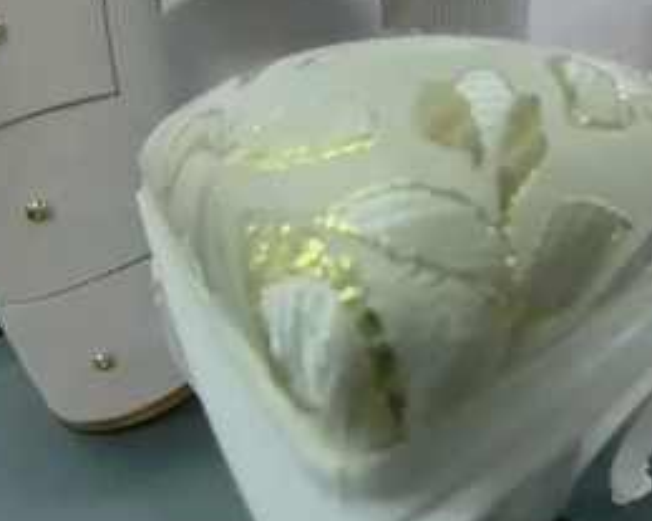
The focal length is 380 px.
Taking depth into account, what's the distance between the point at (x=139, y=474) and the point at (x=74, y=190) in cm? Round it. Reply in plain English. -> A straight line from the point at (x=139, y=474) to the point at (x=74, y=190) would be 40 cm long.
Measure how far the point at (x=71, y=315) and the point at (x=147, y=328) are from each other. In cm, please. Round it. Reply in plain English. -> The real-world distance between the point at (x=71, y=315) and the point at (x=147, y=328) is approximately 11 cm.
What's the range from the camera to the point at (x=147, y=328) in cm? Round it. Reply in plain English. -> The point at (x=147, y=328) sits 58 cm from the camera.
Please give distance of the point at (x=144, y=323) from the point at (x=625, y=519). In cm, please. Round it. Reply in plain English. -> The distance of the point at (x=144, y=323) from the point at (x=625, y=519) is about 72 cm.
